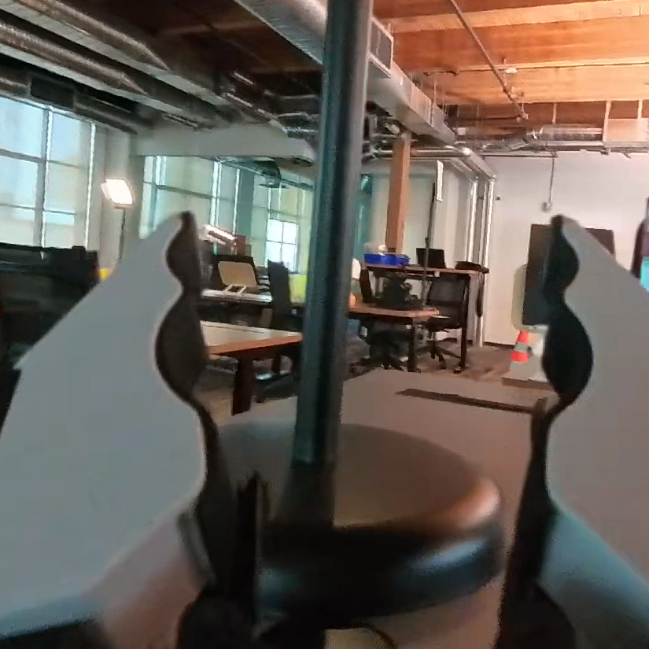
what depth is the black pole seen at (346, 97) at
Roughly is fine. Depth: 383 mm.
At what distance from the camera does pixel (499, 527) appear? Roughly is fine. 359 mm or so.
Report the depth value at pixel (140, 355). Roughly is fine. 95 mm from the camera.
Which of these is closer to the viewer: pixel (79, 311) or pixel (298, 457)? Pixel (79, 311).
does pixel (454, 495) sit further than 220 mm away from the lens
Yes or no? yes
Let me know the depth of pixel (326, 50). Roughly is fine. It's 385 mm away.
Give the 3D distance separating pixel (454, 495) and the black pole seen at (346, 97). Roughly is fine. Straight line: 246 mm.
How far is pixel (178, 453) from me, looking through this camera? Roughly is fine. 80 mm, roughly.
